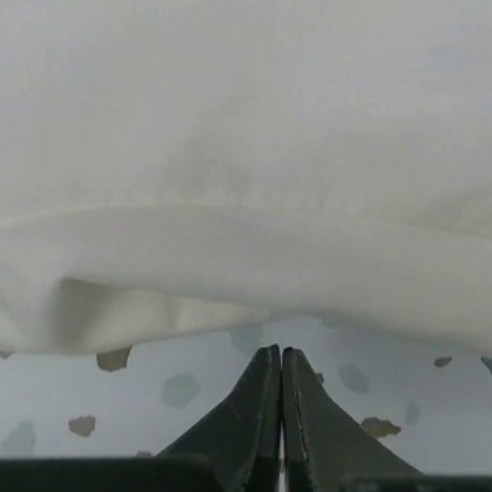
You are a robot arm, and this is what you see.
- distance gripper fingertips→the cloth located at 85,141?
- That's about 0.085 metres.
